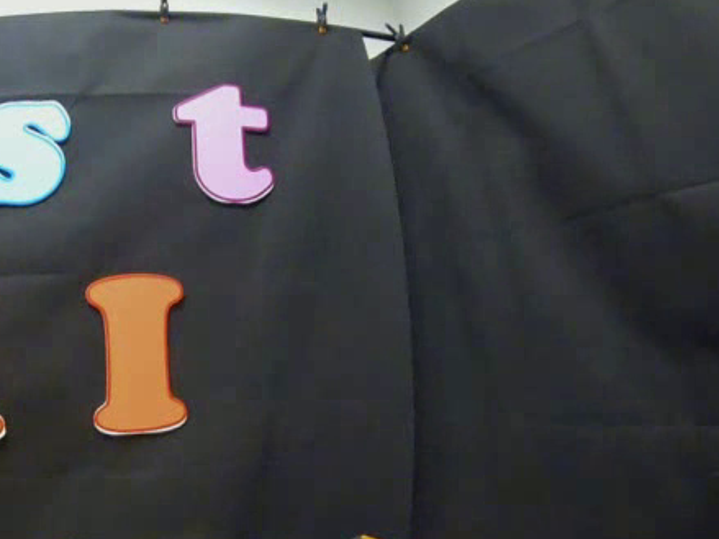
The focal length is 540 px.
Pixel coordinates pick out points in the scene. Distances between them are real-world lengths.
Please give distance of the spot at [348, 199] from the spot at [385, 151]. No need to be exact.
Around 17 cm.
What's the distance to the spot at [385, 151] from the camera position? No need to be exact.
Around 114 cm.
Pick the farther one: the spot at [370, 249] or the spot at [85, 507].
The spot at [370, 249].
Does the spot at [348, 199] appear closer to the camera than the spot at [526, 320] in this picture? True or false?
False.
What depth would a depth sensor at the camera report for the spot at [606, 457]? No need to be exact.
Around 73 cm.
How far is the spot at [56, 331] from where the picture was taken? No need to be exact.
Around 76 cm.
